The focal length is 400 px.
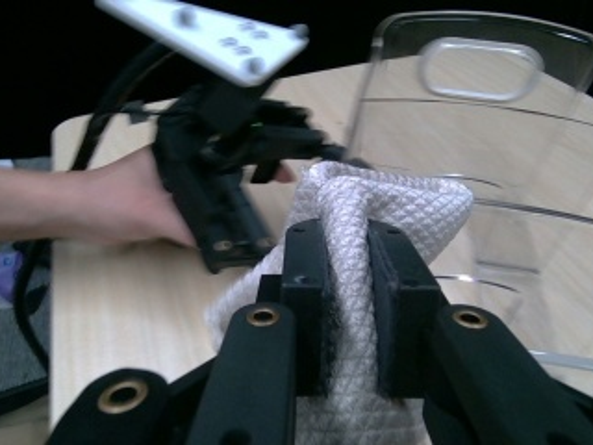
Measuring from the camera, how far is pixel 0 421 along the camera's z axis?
1.010 feet

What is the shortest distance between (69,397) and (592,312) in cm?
34.4

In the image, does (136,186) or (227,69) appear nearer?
(227,69)

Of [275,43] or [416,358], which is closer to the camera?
[416,358]

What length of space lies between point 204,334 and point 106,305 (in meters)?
0.07

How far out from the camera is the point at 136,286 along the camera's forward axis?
0.951ft

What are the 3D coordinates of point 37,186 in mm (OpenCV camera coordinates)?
(-157, -22, 245)

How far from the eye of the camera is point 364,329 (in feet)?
0.27

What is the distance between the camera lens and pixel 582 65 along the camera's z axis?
0.25m

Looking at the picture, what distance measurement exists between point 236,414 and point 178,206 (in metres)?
0.18

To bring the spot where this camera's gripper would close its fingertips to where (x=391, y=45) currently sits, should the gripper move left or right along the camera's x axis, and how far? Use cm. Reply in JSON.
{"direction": "right", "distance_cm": 5.4}

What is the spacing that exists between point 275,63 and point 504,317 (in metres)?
0.23

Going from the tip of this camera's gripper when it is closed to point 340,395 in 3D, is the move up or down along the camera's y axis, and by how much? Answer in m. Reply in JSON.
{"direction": "down", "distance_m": 0.025}

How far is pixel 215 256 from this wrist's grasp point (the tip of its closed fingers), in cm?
9.6

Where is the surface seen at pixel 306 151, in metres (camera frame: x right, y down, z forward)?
(0.007, -0.047, 0.263)

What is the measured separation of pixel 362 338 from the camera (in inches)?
3.17

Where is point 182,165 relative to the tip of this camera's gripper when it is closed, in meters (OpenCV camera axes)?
(-0.069, -0.038, 0.096)

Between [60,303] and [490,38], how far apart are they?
0.34 m

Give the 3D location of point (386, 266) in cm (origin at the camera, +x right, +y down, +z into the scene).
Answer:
(1.8, 0.9, 8.0)

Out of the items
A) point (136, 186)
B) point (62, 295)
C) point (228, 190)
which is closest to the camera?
point (228, 190)

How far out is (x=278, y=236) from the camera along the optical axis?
1.063ft

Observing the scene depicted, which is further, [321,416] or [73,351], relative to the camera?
[73,351]

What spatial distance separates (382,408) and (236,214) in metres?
0.14

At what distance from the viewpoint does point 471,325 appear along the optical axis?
66mm

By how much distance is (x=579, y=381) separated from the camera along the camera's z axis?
24.3 cm

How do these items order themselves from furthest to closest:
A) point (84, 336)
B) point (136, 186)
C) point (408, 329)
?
point (84, 336)
point (136, 186)
point (408, 329)

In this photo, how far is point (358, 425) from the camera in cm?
7.6
